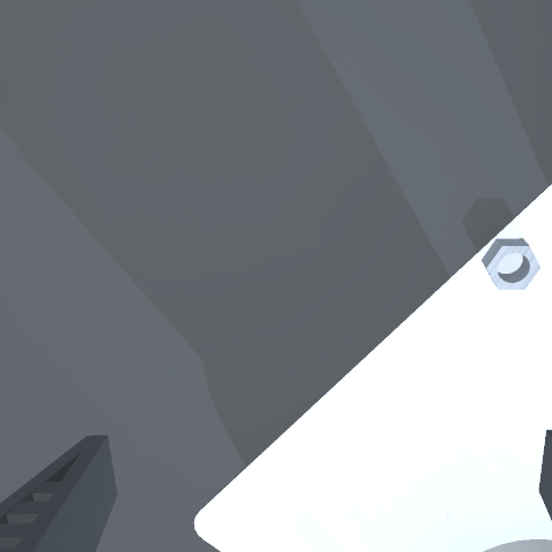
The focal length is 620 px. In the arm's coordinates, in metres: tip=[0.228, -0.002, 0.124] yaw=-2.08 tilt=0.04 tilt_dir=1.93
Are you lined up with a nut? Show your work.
Nut: at (519, 275)
Spot straight below the gripper: (329, 245)
Offset right in the picture ≈ 0.053 m
Offset up in the picture ≈ -0.008 m
Picture right, in the arm's axes = (cos(yaw), sin(yaw)) = (cos(-2.08), sin(-2.08)) = (-0.487, -0.873)
Picture up, in the arm's axes = (-sin(yaw), cos(yaw)) = (0.873, -0.487)
Move = offset right × picture right + offset up × picture up = 0.053 × (-0.487, -0.873) + (-0.008) × (0.873, -0.487) = (-0.033, -0.042) m
New position = tip + move = (0.228, -0.002) + (-0.033, -0.042) = (0.195, -0.044) m
Length of the move = √((-0.033)² + (-0.042)²) = 0.053 m
Lined up (within 0.02 m)? 0.053 ≥ 0.02, so no
